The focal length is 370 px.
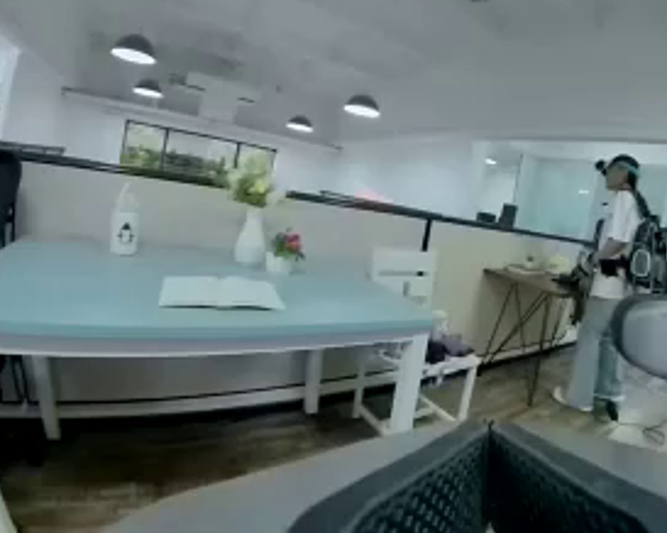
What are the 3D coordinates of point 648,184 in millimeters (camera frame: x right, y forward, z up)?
(4117, 3621, 1106)

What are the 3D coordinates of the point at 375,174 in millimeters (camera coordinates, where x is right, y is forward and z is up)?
(629, 5986, 1495)

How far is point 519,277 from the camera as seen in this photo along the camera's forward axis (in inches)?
79.67

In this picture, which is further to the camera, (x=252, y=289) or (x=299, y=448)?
(x=299, y=448)

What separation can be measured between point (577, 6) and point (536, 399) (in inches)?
155.30

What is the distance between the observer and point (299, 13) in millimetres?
4660

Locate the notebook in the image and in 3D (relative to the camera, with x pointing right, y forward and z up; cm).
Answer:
[218, 297], at (-27.1, 92.0, -7.2)

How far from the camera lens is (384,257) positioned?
1689 mm

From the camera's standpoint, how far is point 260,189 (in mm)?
1282

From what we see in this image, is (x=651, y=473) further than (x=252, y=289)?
No

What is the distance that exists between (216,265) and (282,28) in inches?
203.87

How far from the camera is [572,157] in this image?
3898 millimetres

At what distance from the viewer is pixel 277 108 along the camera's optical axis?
22.452 feet

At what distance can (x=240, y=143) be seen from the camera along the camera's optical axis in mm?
6828

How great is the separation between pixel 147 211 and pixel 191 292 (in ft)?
2.081

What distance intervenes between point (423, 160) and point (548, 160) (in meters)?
1.903

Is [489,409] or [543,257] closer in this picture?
[489,409]

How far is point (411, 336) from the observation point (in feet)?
3.350
